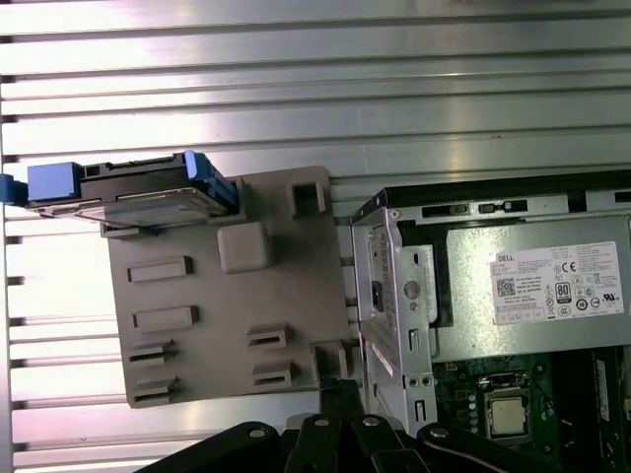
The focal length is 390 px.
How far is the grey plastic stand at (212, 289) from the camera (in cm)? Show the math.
Physical size ≈ 21.6 cm
Opposite edges: (115, 302), (341, 274)
Apparent size = √((341 − 115)² + (302 − 274)²) = 228 px
Distance from the camera = focal length × physical size ÷ apparent size = 390 × 21.6 ÷ 228 = 36.9 cm
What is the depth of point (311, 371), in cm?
36.9
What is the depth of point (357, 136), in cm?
38.6
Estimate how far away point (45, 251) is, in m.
0.376
